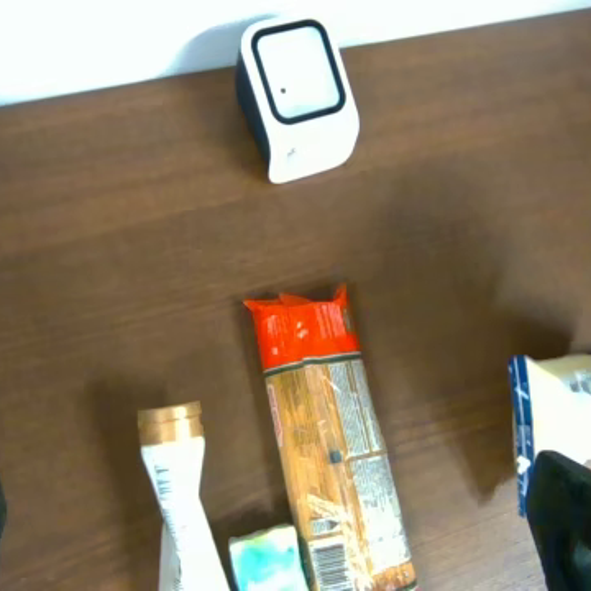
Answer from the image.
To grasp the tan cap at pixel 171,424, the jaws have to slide left.
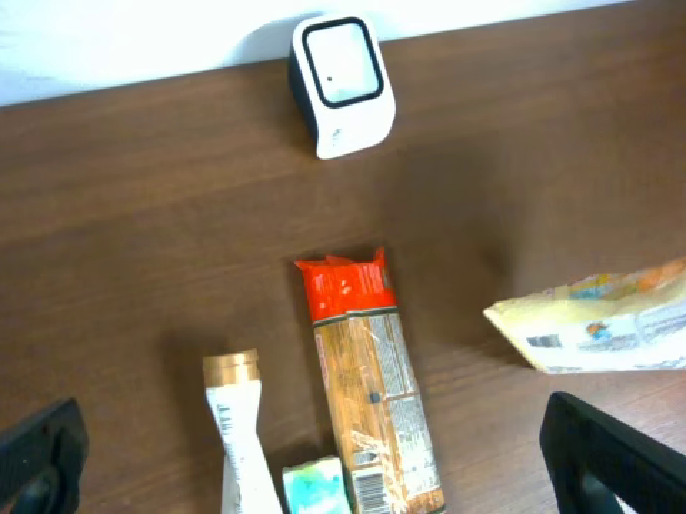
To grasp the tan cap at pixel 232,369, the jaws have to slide left.
